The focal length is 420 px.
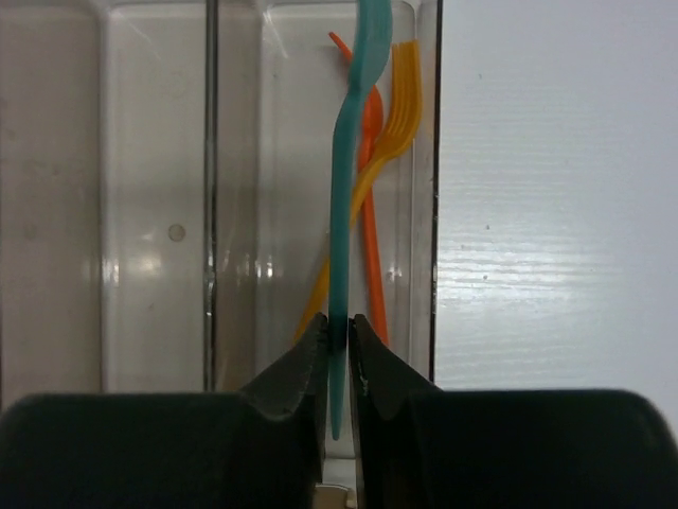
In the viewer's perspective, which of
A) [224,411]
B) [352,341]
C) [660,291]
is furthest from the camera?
[660,291]

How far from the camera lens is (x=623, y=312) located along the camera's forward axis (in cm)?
19.5

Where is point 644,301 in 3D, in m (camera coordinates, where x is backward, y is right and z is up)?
(-0.194, 0.142, -0.021)

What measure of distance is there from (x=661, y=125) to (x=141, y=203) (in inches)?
9.87

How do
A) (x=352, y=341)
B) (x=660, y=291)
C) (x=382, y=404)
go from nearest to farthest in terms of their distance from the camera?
(x=382, y=404)
(x=352, y=341)
(x=660, y=291)

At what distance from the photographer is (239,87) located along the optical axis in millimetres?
200

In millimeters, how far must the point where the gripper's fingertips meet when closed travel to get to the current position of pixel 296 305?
57

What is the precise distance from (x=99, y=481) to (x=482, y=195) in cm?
19.2

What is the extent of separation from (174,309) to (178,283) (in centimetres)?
1.3

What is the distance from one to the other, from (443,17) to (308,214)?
112mm

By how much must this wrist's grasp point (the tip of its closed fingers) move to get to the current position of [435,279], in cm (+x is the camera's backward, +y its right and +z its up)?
(-4.9, 4.5, 1.3)

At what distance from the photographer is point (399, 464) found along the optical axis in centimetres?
5.1

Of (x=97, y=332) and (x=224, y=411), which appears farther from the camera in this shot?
(x=97, y=332)

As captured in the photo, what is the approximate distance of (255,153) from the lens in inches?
7.89

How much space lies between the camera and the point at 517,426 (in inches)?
1.28

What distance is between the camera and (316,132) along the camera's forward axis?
198mm

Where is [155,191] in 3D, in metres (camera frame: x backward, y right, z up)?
(-0.204, -0.093, 0.032)

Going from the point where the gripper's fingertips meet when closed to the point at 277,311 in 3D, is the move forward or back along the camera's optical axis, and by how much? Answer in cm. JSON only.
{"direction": "forward", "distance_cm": 5.4}

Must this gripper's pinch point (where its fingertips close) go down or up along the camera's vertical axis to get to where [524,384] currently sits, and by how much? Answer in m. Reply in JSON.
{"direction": "down", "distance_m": 0.038}

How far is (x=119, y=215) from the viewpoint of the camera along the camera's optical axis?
205 mm

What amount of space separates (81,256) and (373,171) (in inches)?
5.95

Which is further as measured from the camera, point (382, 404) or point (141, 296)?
point (141, 296)

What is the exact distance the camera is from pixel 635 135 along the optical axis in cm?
19.3

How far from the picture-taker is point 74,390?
0.685 feet

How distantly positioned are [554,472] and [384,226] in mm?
169

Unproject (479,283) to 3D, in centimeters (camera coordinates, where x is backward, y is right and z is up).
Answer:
(-19.8, 6.4, -1.3)

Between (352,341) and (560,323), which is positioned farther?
(560,323)
